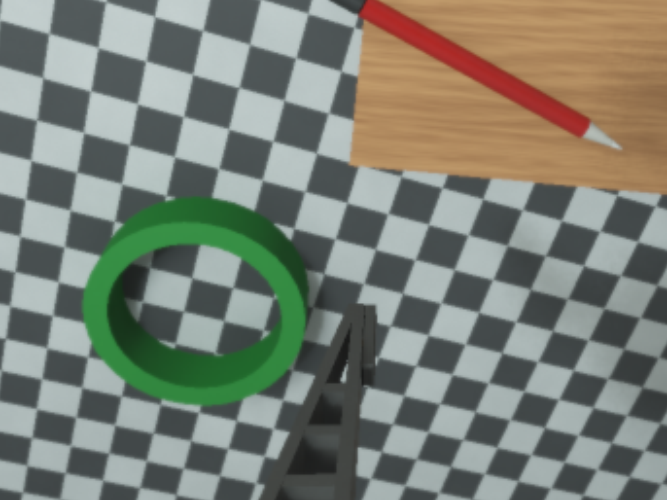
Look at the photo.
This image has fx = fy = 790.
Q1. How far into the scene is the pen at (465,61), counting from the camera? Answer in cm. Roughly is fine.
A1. 31 cm

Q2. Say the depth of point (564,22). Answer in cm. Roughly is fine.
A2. 31 cm

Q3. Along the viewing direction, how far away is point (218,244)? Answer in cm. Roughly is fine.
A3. 34 cm

